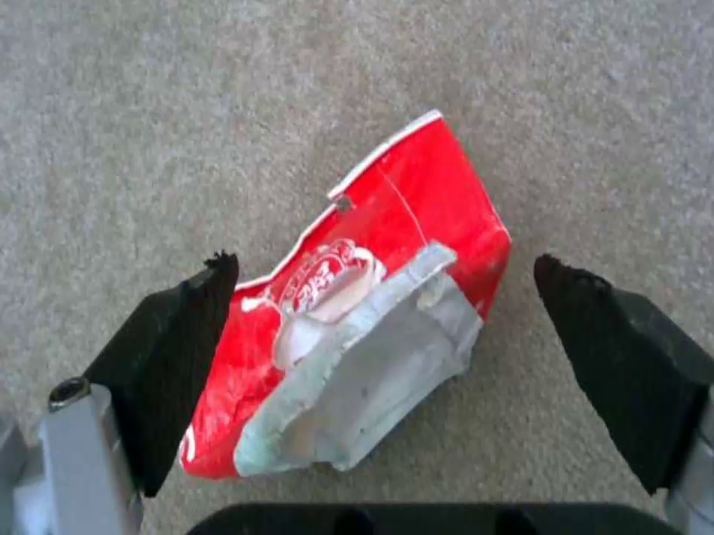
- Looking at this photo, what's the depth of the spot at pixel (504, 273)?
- roughly 17.5 cm
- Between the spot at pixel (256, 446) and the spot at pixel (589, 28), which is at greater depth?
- the spot at pixel (589, 28)
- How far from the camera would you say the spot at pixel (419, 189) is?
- roughly 15.8 cm
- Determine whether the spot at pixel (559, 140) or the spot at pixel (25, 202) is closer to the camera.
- the spot at pixel (559, 140)
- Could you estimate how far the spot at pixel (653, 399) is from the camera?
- roughly 7.7 cm
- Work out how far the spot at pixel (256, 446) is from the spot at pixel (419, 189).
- roughly 10.0 cm
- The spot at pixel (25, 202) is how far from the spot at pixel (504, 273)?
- roughly 27.8 cm
